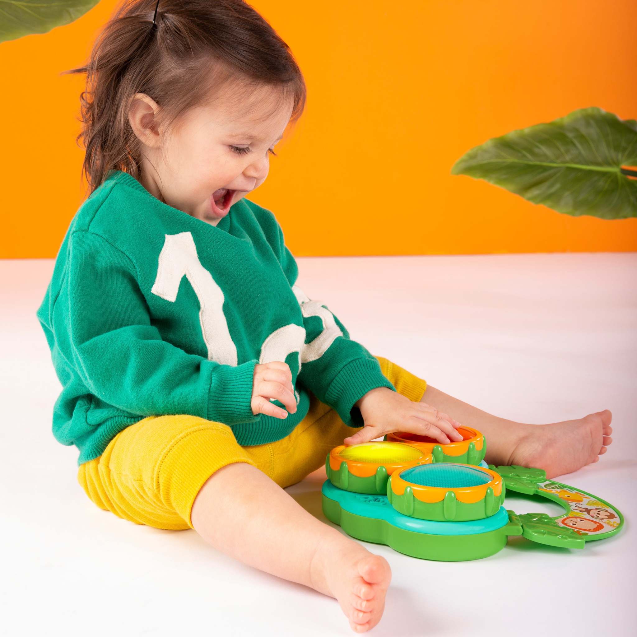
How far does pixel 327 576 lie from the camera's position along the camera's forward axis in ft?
1.79

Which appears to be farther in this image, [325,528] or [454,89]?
[454,89]

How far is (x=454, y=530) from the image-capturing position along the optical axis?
632 mm

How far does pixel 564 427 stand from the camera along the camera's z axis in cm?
87

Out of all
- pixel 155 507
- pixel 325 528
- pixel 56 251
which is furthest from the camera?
pixel 56 251

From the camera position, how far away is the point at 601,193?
1.15 meters

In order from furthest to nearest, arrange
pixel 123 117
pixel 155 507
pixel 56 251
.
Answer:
pixel 56 251 > pixel 123 117 > pixel 155 507

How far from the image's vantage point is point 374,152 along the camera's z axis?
365cm

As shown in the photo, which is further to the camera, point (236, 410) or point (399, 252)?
point (399, 252)

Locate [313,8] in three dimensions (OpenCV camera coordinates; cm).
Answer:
(-2, -138, 345)

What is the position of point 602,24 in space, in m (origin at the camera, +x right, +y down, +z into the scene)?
(1.29, -1.34, 3.52)

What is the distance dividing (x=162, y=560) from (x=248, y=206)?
0.45 metres

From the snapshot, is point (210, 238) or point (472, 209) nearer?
point (210, 238)

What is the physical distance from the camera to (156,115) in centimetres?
79

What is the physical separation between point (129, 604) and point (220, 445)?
0.14 m

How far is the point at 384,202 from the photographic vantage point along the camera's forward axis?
368cm

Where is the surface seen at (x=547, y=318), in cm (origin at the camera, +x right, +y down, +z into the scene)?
(57, 0, 193)

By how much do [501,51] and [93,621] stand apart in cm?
350

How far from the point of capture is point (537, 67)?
3.58 m

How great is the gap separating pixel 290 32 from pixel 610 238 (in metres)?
1.77

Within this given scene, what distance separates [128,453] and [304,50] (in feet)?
10.2

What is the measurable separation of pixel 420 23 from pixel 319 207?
95 cm

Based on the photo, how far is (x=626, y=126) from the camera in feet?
3.33
